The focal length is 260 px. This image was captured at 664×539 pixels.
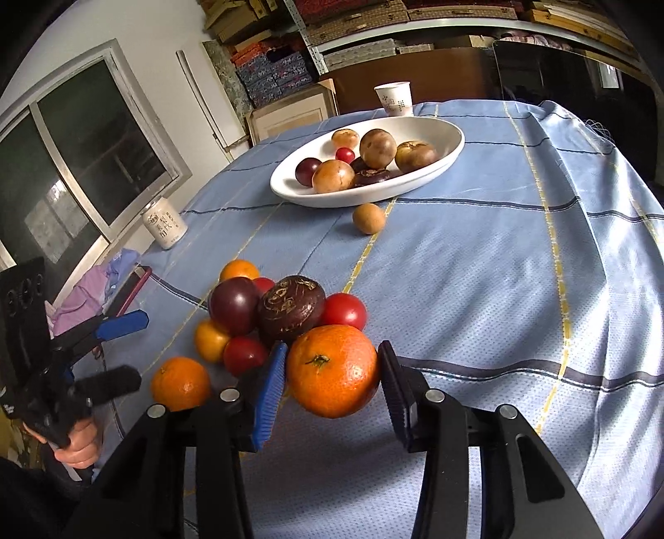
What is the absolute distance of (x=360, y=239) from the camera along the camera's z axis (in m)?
0.225

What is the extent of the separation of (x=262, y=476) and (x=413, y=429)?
0.333 ft

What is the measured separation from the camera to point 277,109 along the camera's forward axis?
1.265 meters

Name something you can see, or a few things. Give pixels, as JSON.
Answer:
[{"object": "bowl", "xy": [448, 155]}]

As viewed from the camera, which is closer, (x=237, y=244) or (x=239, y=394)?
(x=239, y=394)

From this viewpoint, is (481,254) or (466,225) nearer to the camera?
(481,254)

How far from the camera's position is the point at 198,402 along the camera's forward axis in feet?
0.454

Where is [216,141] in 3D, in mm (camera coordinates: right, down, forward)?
(-742, -898, 1318)

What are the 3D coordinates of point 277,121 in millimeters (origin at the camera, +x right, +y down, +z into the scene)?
(-349, -991, 1316)

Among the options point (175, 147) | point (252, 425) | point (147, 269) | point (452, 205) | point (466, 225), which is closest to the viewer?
point (252, 425)

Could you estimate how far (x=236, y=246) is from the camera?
302 millimetres

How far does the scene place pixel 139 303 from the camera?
31.9cm

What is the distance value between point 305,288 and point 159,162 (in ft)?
5.160

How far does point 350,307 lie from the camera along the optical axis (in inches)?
5.95

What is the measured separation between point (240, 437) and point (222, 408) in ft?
0.040

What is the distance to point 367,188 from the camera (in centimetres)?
20.9

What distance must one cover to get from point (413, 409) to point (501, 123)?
0.491 metres

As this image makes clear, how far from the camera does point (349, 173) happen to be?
0.241 m
